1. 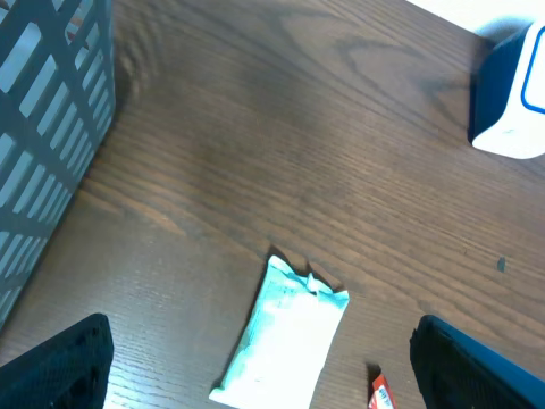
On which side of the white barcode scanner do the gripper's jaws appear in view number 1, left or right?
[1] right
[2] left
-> 2
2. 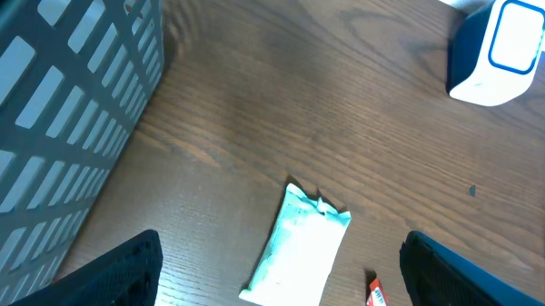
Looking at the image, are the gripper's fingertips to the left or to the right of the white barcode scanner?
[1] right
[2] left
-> 2
